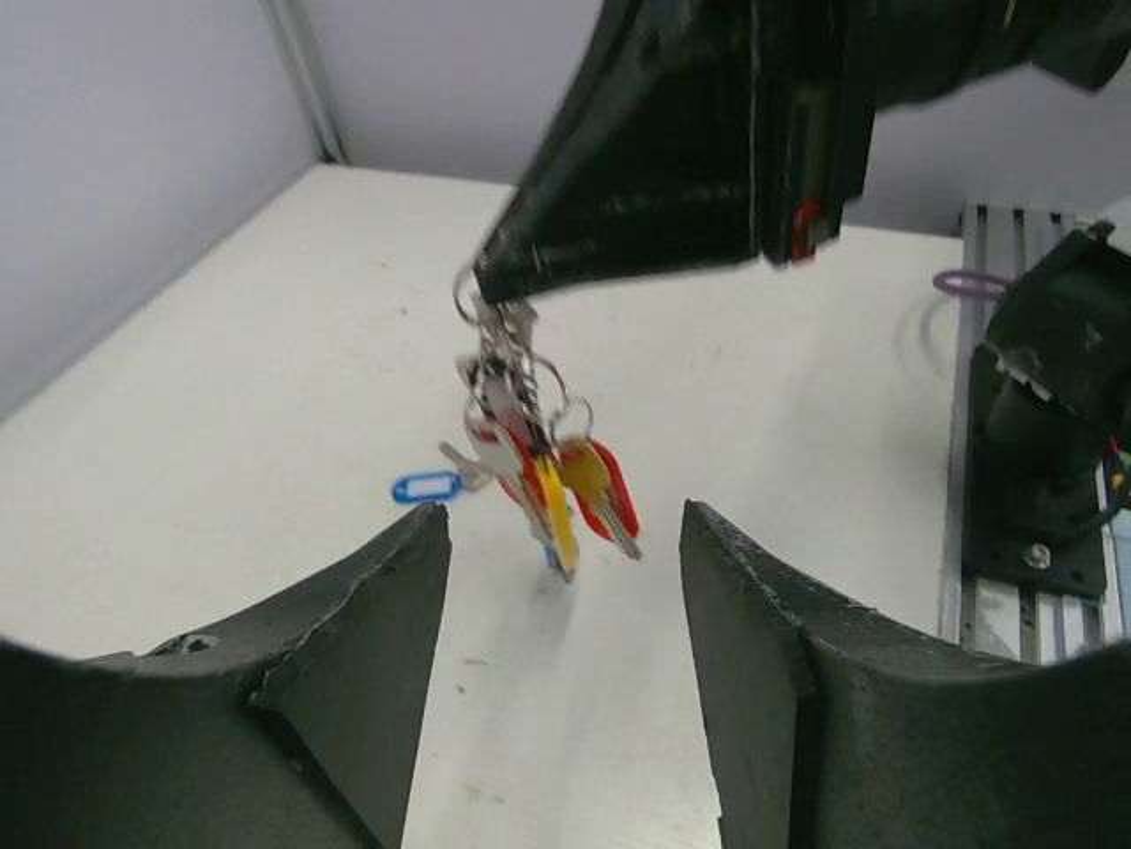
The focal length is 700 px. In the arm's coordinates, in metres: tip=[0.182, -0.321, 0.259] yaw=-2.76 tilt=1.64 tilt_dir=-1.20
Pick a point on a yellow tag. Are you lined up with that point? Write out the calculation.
Yellow tag: at (548, 473)
Going straight down, the gripper lands at: (614, 829)
Gap right in the picture ~ -0.011 m
Gap up in the picture ~ 0.051 m
Picture right, in the arm's axes = (cos(yaw), sin(yaw)) = (cos(-2.76), sin(-2.76)) = (-0.928, -0.372)
Picture up, in the arm's axes = (-sin(yaw), cos(yaw)) = (0.372, -0.928)
Move = gap right * picture right + gap up * picture up = -0.011 * (-0.928, -0.372) + 0.051 * (0.372, -0.928) = (0.029, -0.043) m
New position = tip + move = (0.182, -0.321) + (0.029, -0.043) = (0.211, -0.364) m
Length of the move = sqrt(0.029**2 + (-0.043)**2) = 0.052 m
Lined up (within 0.02 m)? 0.052 >= 0.02, so no
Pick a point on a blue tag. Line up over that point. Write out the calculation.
Blue tag: at (417, 487)
Going straight down, the gripper lands at: (614, 829)
Gap right in the picture ~ -0.126 m
Gap up in the picture ~ 0.208 m
Picture right, in the arm's axes = (cos(yaw), sin(yaw)) = (cos(-2.76), sin(-2.76)) = (-0.928, -0.372)
Picture up, in the arm's axes = (-sin(yaw), cos(yaw)) = (0.372, -0.928)
Move = gap right * picture right + gap up * picture up = -0.126 * (-0.928, -0.372) + 0.208 * (0.372, -0.928) = (0.194, -0.146) m
New position = tip + move = (0.182, -0.321) + (0.194, -0.146) = (0.376, -0.467) m
Length of the move = sqrt(0.194**2 + (-0.146)**2) = 0.243 m
Lined up before moving (within 0.02 m)? 0.243 >= 0.02, so no
